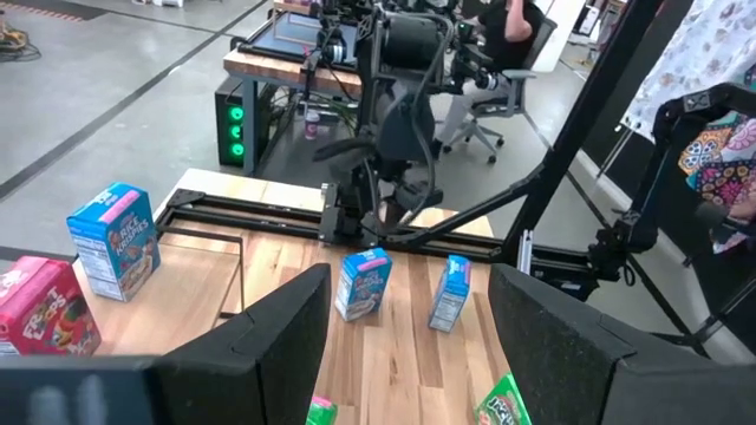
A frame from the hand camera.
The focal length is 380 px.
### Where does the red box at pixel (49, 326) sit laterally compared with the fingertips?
Best guess: 0.303 m left.

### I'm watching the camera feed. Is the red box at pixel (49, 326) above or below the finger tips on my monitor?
The red box at pixel (49, 326) appears below the finger tips in the picture.

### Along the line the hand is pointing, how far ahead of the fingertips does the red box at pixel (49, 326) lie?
Approx. 0.183 m.

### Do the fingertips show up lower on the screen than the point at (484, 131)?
Yes.

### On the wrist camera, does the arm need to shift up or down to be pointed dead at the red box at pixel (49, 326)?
Down, as the camera sees it.

